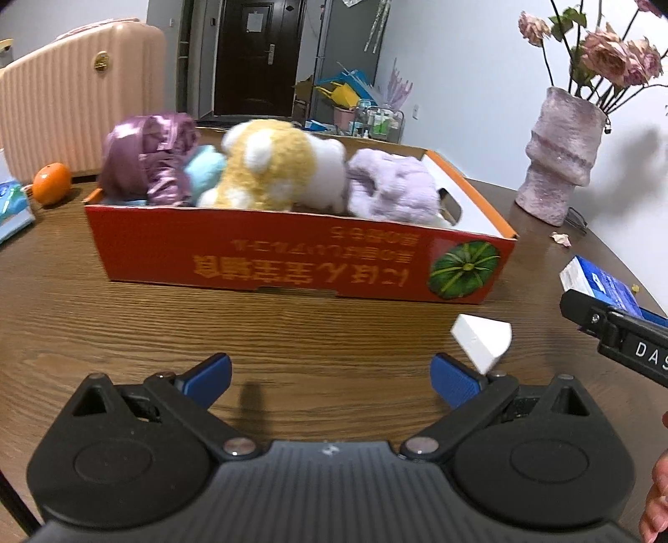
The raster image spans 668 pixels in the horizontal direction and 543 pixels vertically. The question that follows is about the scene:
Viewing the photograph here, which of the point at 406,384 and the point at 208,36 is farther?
the point at 208,36

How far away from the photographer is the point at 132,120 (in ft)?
0.53

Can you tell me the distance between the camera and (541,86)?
64.5cm

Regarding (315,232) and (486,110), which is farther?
(486,110)

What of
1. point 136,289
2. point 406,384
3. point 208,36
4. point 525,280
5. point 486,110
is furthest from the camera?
point 208,36

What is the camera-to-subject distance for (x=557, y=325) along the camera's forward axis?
0.25 meters

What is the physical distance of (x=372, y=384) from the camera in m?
0.18

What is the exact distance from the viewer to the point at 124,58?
0.845 ft

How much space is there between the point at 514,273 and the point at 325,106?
276.4cm

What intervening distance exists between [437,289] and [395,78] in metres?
2.26

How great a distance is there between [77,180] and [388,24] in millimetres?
2821

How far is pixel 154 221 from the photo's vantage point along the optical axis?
0.18m

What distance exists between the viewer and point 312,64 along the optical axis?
12.203 feet

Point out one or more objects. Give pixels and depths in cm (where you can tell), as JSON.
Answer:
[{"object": "tissue pack", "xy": [13, 209]}, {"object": "yellow-and-white plush", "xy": [267, 167], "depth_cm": 18.3}, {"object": "pink suitcase", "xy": [79, 88]}, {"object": "red cardboard box", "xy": [292, 259], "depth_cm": 20.9}, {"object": "lilac plush", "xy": [393, 188], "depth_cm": 20.9}, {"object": "white sponge wedge", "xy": [484, 338], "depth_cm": 19.6}]

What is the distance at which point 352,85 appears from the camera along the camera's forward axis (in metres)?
2.15

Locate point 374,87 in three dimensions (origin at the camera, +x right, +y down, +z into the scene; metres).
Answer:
(0.382, -1.742, 2.446)

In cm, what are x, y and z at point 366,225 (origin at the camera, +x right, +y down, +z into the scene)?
(2.2, -3.4, 19.4)

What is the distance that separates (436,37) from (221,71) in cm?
359.6
